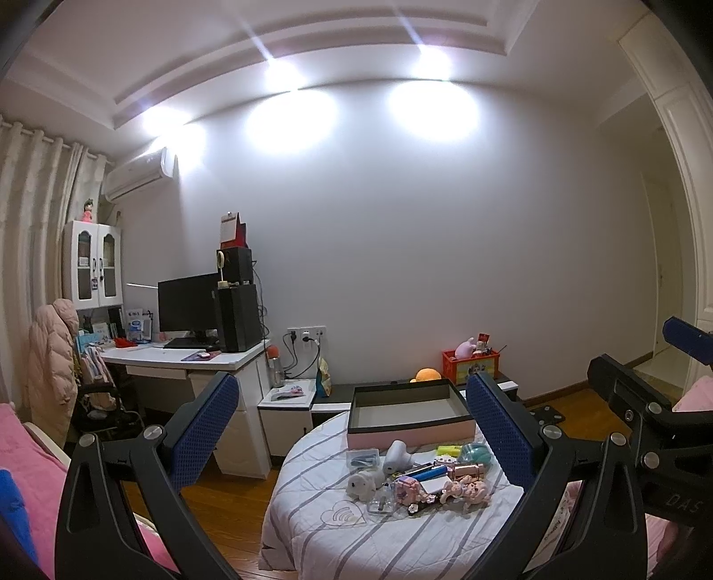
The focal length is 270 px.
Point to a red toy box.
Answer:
[470,366]

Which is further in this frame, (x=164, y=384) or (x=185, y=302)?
(x=164, y=384)

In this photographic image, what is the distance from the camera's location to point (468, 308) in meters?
1.649

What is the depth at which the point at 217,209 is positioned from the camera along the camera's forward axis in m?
1.715

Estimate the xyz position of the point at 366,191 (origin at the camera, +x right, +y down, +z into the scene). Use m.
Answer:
(0.106, -0.646, 1.653)

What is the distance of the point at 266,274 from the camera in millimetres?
1709

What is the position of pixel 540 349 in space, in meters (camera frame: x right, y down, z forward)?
(1.387, 0.405, 1.625)

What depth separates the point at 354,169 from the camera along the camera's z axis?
1.652 meters

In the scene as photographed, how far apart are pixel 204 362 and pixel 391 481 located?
3.738ft

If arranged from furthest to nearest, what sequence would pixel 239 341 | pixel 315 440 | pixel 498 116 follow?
pixel 498 116 > pixel 239 341 > pixel 315 440

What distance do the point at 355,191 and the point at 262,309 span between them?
37.91 inches

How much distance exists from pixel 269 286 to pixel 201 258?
0.581 m

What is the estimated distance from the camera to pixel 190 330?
5.457 feet

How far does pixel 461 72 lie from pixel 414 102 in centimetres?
50.6

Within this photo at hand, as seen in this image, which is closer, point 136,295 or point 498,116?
point 498,116

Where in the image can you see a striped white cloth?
(312, 531)

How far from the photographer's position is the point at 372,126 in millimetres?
1634

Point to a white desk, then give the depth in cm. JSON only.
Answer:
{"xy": [187, 366], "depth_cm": 119.7}

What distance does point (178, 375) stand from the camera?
1200mm

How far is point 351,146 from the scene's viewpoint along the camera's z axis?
164.7cm
